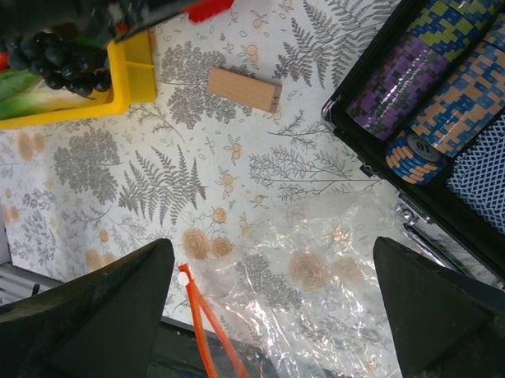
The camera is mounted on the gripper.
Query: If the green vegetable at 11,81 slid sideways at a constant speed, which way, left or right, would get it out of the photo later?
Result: Right
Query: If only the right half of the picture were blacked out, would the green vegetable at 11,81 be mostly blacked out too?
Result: No
